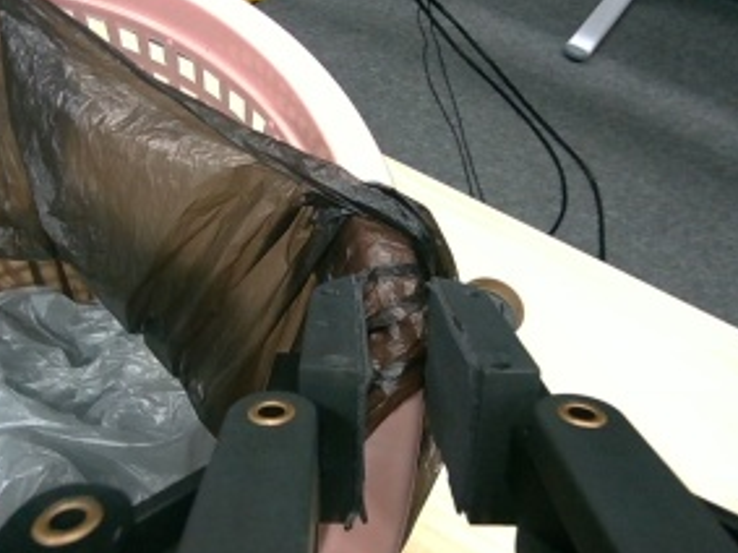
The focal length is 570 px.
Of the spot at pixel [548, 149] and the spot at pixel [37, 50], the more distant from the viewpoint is the spot at pixel [548, 149].
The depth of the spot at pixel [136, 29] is 176 mm.
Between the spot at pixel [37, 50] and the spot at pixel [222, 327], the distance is 103 mm.
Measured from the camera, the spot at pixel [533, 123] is 1442 mm away.
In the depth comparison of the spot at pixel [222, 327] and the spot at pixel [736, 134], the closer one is the spot at pixel [222, 327].
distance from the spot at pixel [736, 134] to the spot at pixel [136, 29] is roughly 1687 mm
